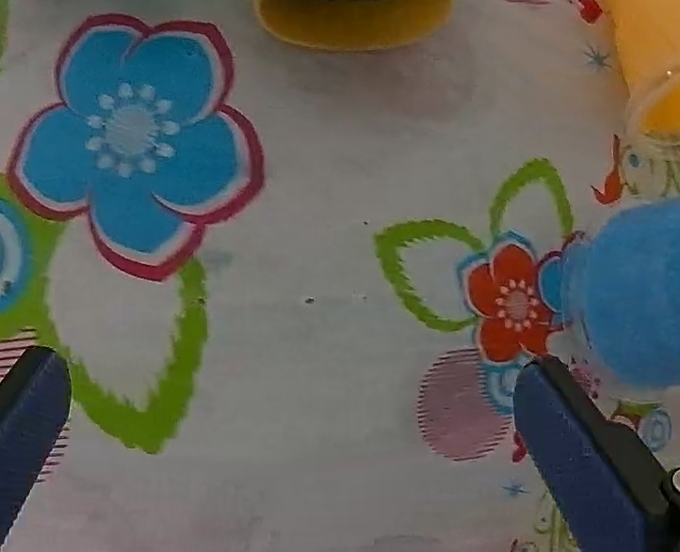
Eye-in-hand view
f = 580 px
Operator: From where this photo was taken, how far away is the point at [219, 88]? Report lengths in cm. Reply in plain English.
Robot: The point at [219, 88] appears at a camera distance of 18.6 cm.
Operator: Quick check: how far is the point at [418, 321] from the point at [305, 369]? Report lengths in cm. Reply in plain English.
Robot: The point at [305, 369] lies at a distance from the point at [418, 321] of about 3.9 cm.
Operator: What depth does the camera see the point at [241, 510] at? Report lengths in cm. Reply in plain English.
Robot: The camera sees the point at [241, 510] at a depth of 17.1 cm.
Operator: Depth of the point at [418, 321] from the viewer? Report lengths in cm. Reply in plain English.
Robot: Judging by eye, the point at [418, 321] is 18.7 cm from the camera.
Operator: what is distance of the point at [663, 362] to the camera
Report lengths in cm. Reply in plain English.
Robot: In camera coordinates, the point at [663, 362] has a depth of 16.0 cm.
